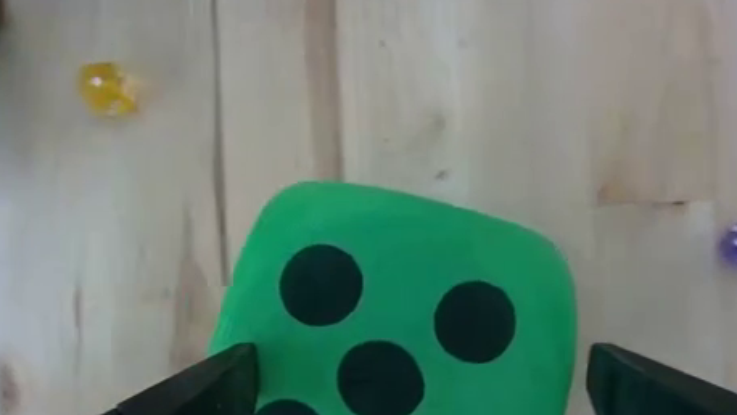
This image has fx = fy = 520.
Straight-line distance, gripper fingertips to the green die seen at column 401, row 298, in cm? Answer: 1.5cm
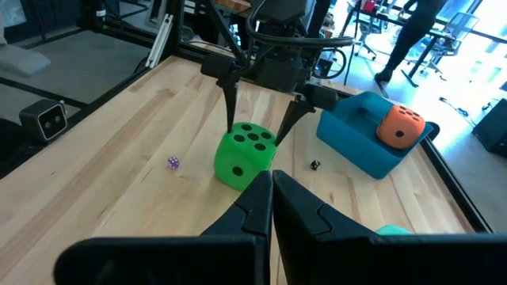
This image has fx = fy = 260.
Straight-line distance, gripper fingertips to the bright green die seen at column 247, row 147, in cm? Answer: 25.2cm
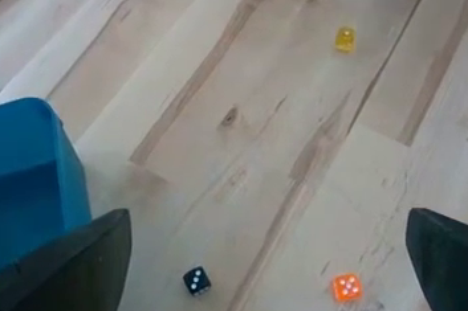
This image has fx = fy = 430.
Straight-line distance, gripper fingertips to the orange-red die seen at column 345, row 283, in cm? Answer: 18.1cm
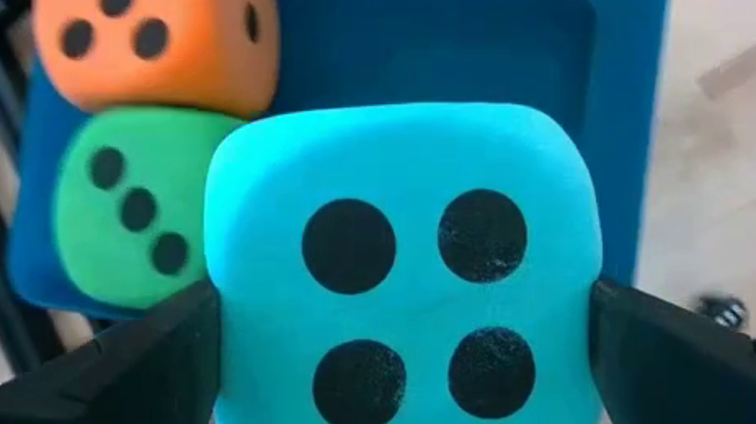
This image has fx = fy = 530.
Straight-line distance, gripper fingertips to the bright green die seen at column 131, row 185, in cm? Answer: 13.5cm
